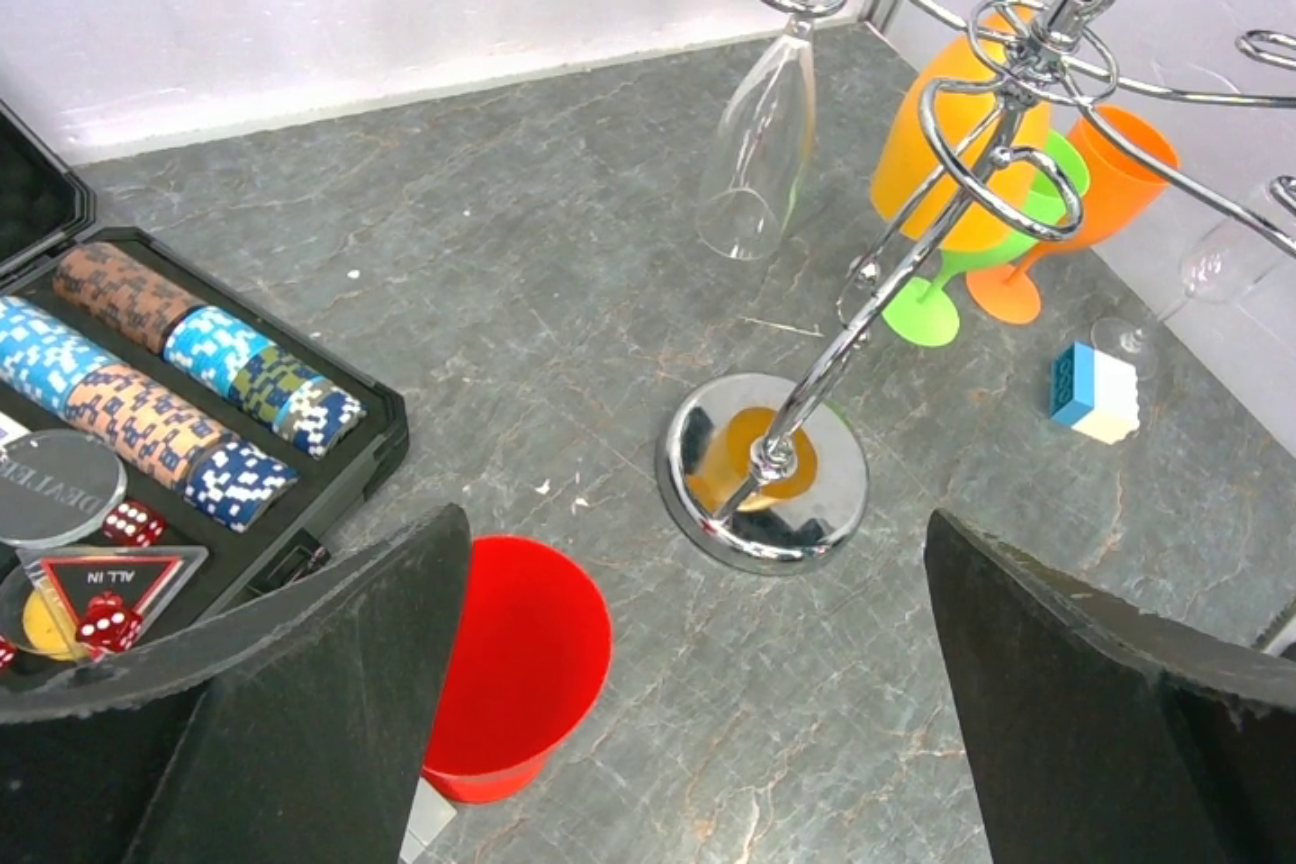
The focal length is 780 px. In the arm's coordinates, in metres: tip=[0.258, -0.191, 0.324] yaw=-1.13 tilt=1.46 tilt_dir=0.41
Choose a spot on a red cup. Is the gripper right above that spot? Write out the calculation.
Red cup: pixel (477, 756)
Where the gripper would land: (562, 788)
Error right in the image ≈ -0.041 m
Error up in the image ≈ -0.014 m, ignoring height (the point only appears above the landing spot because of the viewpoint)
Image right, in the arm's axes = (cos(yaw), sin(yaw)) = (cos(-1.13), sin(-1.13)) = (0.427, -0.904)
Image up, in the arm's axes = (-sin(yaw), cos(yaw)) = (0.904, 0.427)
Move = error right × image right + error up × image up = -0.041 × (0.427, -0.904) + (-0.014) × (0.904, 0.427) = (-0.030, 0.031) m
Goal = tip + move = (0.258, -0.191) + (-0.030, 0.031) = (0.228, -0.160) m
Distance to move = √((-0.030)² + 0.031²) = 0.043 m
Lined up (within 0.02 m)? 0.043 ≥ 0.02, so no
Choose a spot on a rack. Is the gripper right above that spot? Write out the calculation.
Rack: pixel (758, 486)
Where the gripper would land: (562, 788)
Error right in the image ≈ 0.106 m
Error up in the image ≈ 0.179 m
Image right, in the arm's axes = (cos(yaw), sin(yaw)) = (cos(-1.13), sin(-1.13)) = (0.427, -0.904)
Image up, in the arm's axes = (-sin(yaw), cos(yaw)) = (0.904, 0.427)
Move = error right × image right + error up × image up = 0.106 × (0.427, -0.904) + 0.179 × (0.904, 0.427) = (0.207, -0.019) m
Goal = tip + move = (0.258, -0.191) + (0.207, -0.019) = (0.465, -0.210) m
Distance to move = √(0.207² + (-0.019)²) = 0.208 m
Lined up (within 0.02 m)? 0.208 ≥ 0.02, so no
